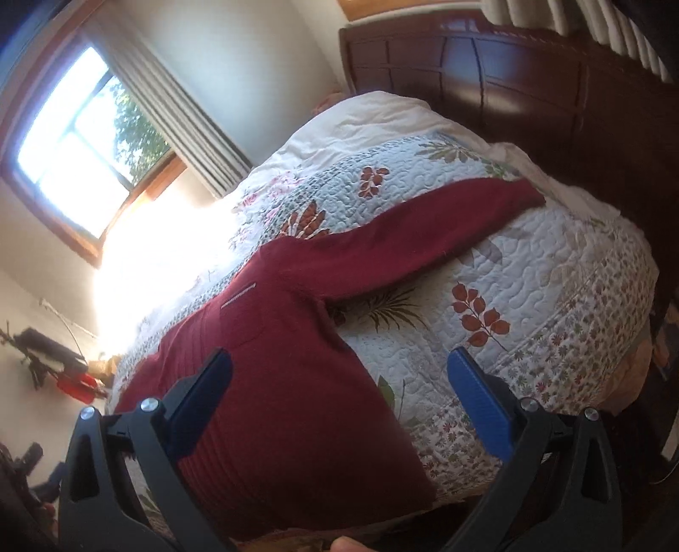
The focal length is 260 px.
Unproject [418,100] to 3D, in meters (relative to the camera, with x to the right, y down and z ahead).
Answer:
(0.307, -0.705, 0.827)

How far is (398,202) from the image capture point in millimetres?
443

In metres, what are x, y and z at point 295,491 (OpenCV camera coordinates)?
(-0.062, 0.290, 0.261)

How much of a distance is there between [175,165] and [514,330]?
6.986ft

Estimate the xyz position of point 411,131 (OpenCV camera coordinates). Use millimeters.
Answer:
(238, -496, 763)

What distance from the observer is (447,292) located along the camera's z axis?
1.162 feet

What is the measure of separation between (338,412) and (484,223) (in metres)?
0.342

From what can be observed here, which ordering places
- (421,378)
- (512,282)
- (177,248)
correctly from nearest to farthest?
(512,282), (421,378), (177,248)

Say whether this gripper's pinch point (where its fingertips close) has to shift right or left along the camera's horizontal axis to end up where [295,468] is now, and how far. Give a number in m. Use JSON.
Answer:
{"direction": "left", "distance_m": 0.062}

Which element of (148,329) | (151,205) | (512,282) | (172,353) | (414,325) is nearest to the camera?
(512,282)

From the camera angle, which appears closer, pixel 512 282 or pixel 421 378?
pixel 512 282

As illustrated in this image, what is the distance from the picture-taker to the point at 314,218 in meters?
0.524

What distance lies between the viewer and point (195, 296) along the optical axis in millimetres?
961

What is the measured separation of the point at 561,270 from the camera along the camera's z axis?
0.255m

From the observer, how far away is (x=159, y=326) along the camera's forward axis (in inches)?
40.07

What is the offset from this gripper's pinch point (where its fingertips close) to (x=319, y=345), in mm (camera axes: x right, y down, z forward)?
(-33, 59, 235)

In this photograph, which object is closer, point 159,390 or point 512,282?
point 512,282

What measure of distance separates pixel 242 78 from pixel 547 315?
80.48 inches

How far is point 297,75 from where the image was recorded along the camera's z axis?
149.6cm

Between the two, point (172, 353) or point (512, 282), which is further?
point (172, 353)

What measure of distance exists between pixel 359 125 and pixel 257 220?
1.817 feet

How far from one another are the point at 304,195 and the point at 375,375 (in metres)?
0.413

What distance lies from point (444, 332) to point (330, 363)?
16.8cm

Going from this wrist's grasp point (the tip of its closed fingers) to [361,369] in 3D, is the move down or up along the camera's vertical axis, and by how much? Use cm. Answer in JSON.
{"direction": "down", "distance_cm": 8.8}

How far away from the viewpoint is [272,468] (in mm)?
273

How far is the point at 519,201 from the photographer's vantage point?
330mm

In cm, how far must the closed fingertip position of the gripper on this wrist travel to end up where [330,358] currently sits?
23.4
